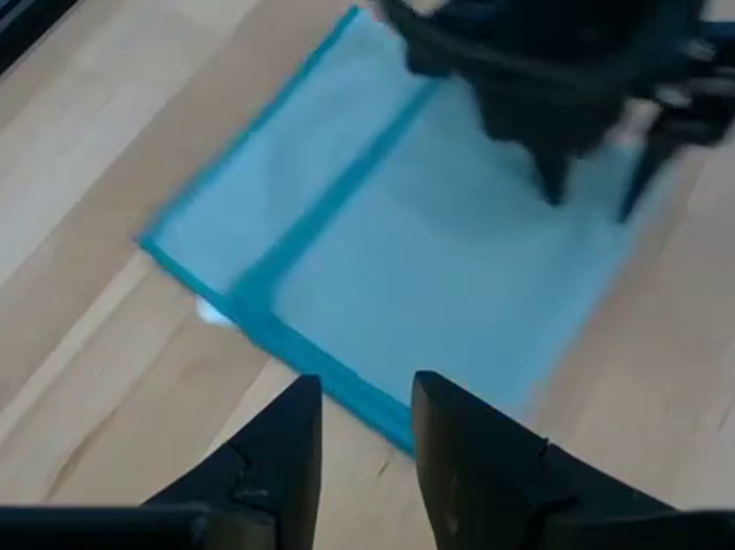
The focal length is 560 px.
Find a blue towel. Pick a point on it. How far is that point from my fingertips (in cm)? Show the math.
Where the fingertips would meet: at (359, 406), depth ≈ 11.0 cm
Blue towel: at (365, 233), depth ≈ 30.2 cm
Forward = object depth - fingertip depth = 30.2 - 11.0 = 19.2 cm
Right of the fingertips ≈ 2.1 cm
Down from the fingertips ≈ -6.0 cm
Distance = √(forward² + right² + down²) = √(19.2² + 2.1² + (-6.0)²) = 20.2 cm
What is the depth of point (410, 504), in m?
0.255
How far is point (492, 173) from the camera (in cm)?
31.5
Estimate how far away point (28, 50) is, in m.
0.349
